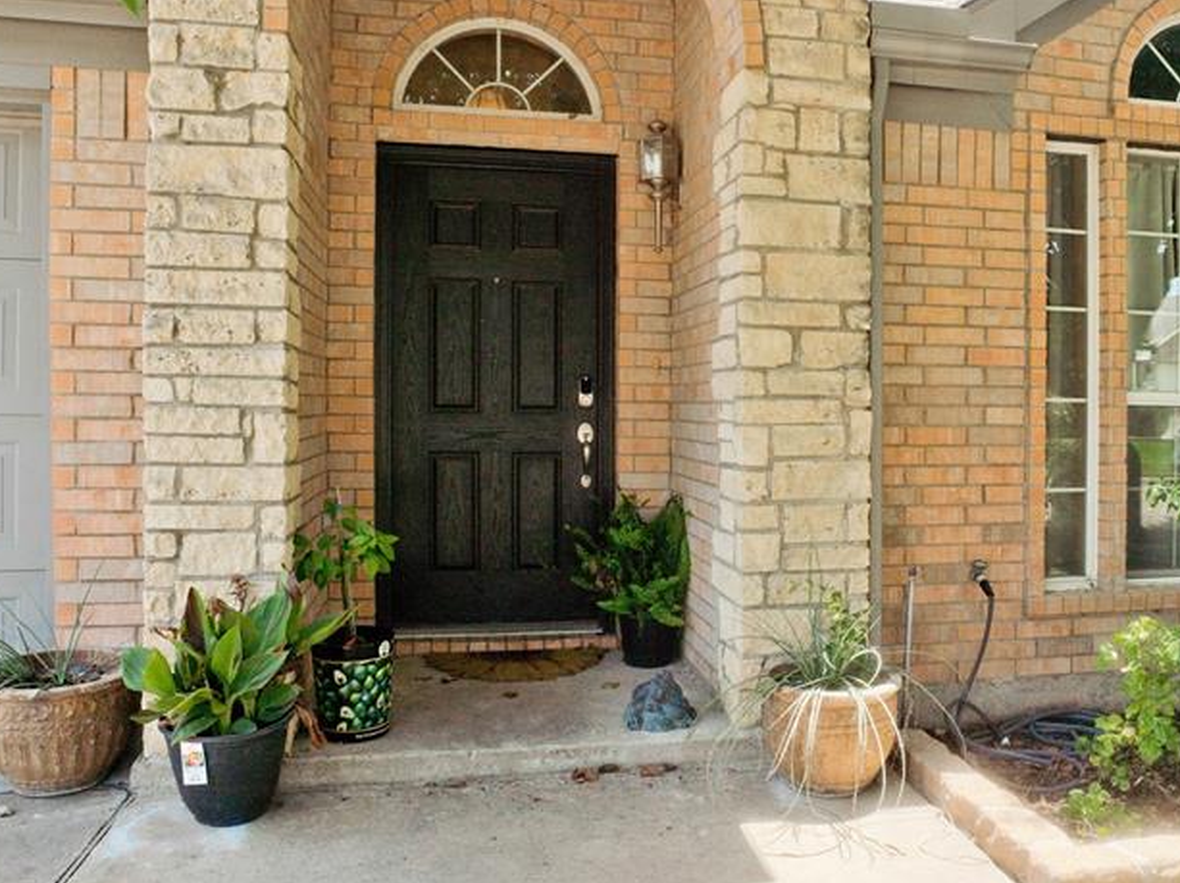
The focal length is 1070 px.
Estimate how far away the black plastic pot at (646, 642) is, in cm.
498.8
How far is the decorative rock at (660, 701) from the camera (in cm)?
421.1
